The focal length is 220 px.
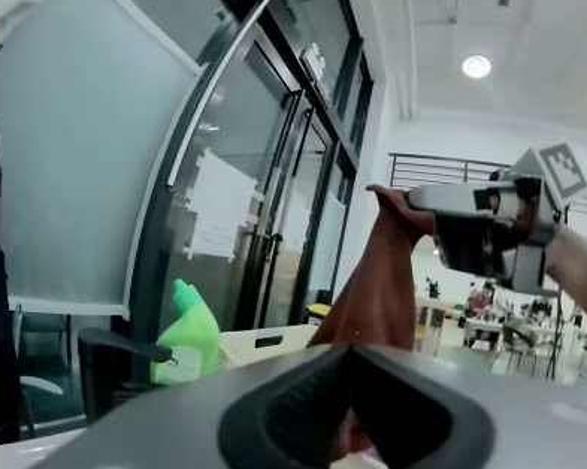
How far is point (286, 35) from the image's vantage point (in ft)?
4.431

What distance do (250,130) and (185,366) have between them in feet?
4.780

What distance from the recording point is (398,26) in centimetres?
245.8

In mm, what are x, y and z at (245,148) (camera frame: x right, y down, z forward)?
(-322, -554, 1437)

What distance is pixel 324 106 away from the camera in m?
2.025

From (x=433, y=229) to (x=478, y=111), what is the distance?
576.8 centimetres

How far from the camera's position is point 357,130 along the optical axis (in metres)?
3.357

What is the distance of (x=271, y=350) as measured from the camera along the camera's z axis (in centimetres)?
42.8

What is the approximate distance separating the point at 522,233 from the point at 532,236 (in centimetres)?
1.3

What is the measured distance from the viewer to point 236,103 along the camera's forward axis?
4.235 feet

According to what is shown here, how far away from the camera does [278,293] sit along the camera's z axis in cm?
200.6

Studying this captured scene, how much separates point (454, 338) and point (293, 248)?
3.708m

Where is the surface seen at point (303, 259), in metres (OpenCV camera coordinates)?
(0.106, 0.260, 2.368)

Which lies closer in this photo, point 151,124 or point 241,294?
point 151,124

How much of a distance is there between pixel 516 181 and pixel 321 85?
2.182 metres

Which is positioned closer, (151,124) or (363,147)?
(151,124)

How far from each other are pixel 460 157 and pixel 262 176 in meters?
4.170

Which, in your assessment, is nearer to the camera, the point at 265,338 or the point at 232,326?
the point at 265,338

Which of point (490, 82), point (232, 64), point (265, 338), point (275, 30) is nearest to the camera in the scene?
point (265, 338)

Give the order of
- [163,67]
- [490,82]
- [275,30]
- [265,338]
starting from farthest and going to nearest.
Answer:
1. [490,82]
2. [275,30]
3. [163,67]
4. [265,338]

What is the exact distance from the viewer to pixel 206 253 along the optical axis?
1.304 m

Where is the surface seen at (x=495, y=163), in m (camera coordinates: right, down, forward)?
(3.917, -1.454, 3.231)

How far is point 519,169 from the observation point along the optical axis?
0.161 m
